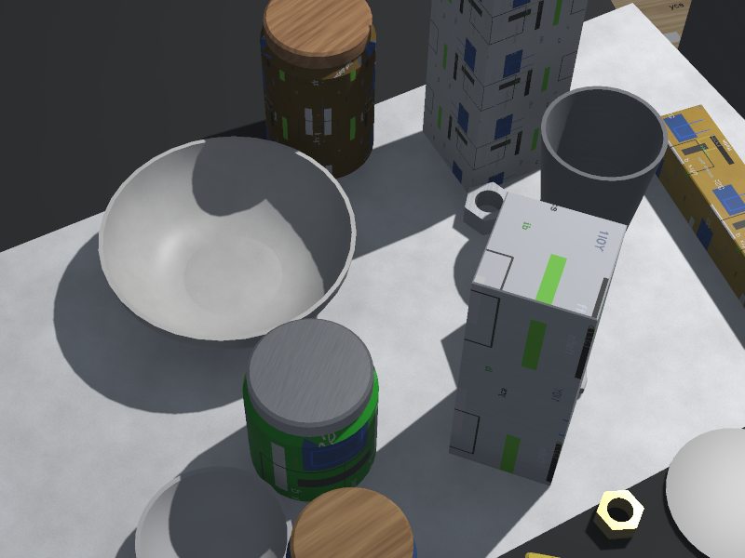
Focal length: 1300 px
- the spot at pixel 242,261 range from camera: 91 cm.
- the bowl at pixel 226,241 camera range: 92 cm.
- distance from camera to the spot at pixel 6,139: 98 cm.
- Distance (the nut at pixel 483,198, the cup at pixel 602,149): 9 cm.
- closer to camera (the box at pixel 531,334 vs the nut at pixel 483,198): The box.
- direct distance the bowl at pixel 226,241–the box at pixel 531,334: 30 cm.
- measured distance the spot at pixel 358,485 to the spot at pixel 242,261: 19 cm.
